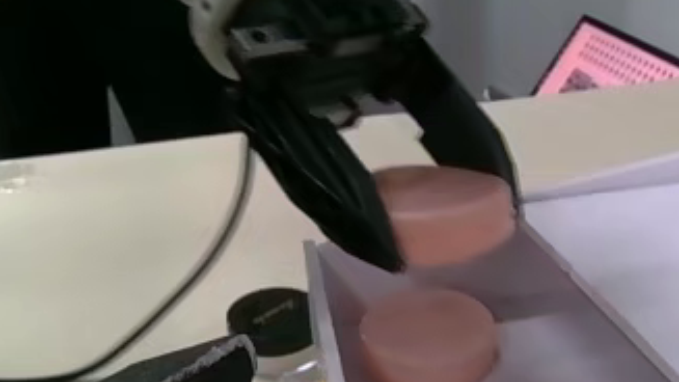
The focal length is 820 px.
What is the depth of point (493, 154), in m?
0.293
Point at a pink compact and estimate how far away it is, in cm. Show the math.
Position in the image: (428, 339)
Opposite edges: (362, 343), (497, 343)
Span in the image = 497 - 362 = 135 px
Physical span ≈ 4.8 cm
Distance = focal length * physical span / span in the image = 820 * 4.8 / 135 = 29.2 cm
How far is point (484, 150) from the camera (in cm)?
29.2
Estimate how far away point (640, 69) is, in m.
1.191
